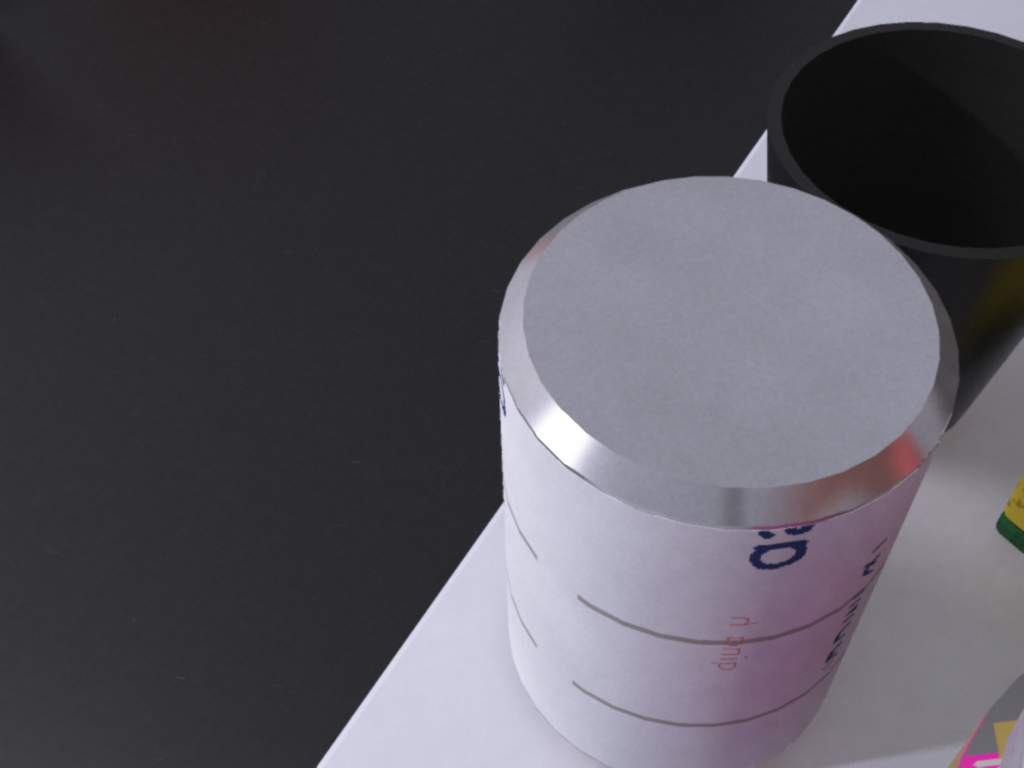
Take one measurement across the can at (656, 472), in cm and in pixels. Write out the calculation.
Actual span ≈ 7.0 cm
Opposite edges: (503, 472), (925, 472)
Span in pixels = 925 - 503 = 422 px
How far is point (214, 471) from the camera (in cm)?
123.4
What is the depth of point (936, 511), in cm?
30.0
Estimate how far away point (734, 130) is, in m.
1.548
